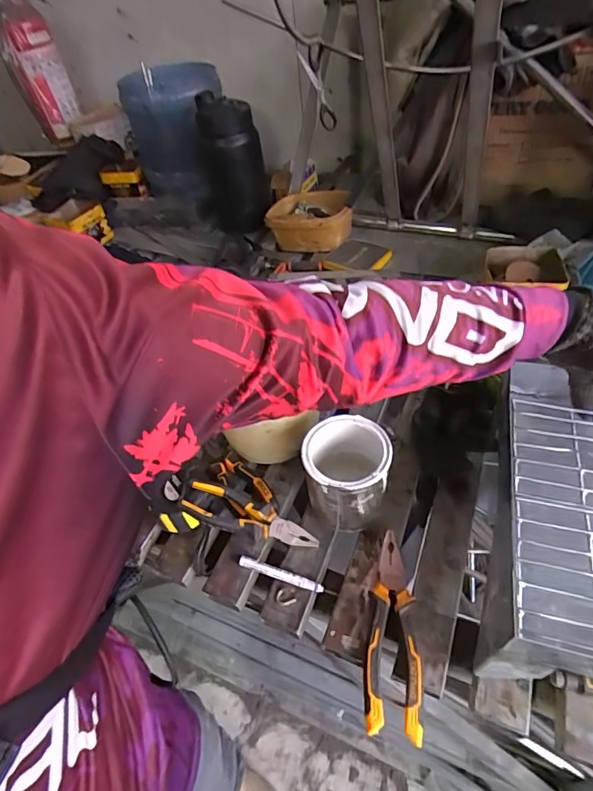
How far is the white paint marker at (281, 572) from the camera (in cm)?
52.2
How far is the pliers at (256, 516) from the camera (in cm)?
54.6
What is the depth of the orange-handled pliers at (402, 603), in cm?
46.5
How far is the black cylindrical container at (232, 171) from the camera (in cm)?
103.9
